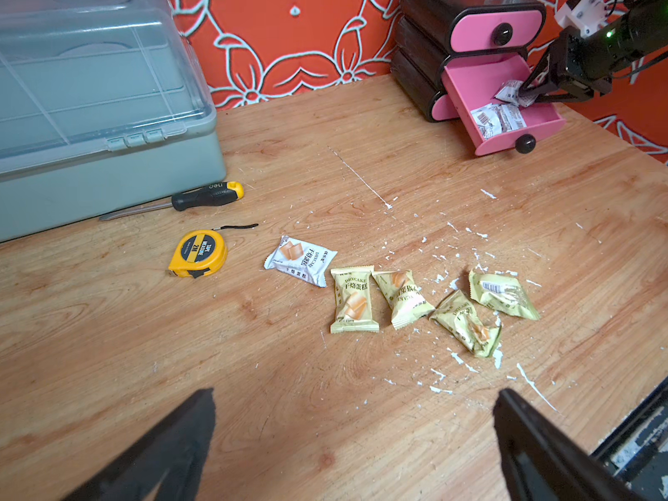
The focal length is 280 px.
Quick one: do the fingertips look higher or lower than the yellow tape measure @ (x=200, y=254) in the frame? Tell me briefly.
In the frame, the fingertips appear lower than the yellow tape measure @ (x=200, y=254).

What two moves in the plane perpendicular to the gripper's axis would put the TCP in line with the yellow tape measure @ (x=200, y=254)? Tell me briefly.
Shift 0.184 m left and 0.081 m down.

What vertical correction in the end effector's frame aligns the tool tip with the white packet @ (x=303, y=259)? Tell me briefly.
It's 0.089 m down in the gripper's frame.

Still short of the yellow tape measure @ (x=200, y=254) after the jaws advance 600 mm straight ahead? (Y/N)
N

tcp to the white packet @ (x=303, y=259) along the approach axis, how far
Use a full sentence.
Along where the gripper points, the separation between its tips and the white packet @ (x=303, y=259) is 0.243 m.

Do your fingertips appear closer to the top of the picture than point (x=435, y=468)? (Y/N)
Y.

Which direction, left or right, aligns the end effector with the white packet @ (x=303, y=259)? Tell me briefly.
The white packet @ (x=303, y=259) lies to the gripper's left.

